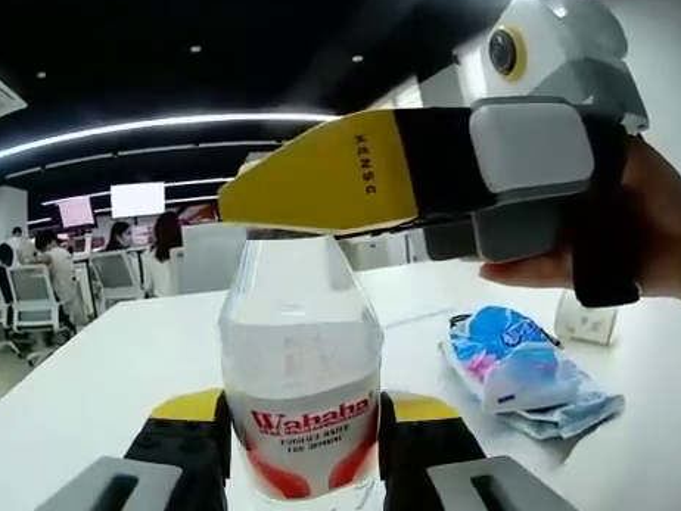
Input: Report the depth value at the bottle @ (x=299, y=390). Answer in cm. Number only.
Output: 8.0
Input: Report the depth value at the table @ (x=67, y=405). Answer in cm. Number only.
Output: 22.5
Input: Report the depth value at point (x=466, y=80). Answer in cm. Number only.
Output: 265.6
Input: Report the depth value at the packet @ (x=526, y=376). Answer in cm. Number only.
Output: 19.0
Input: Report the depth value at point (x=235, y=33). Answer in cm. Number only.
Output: 214.0
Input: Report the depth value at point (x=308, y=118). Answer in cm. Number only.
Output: 435.9
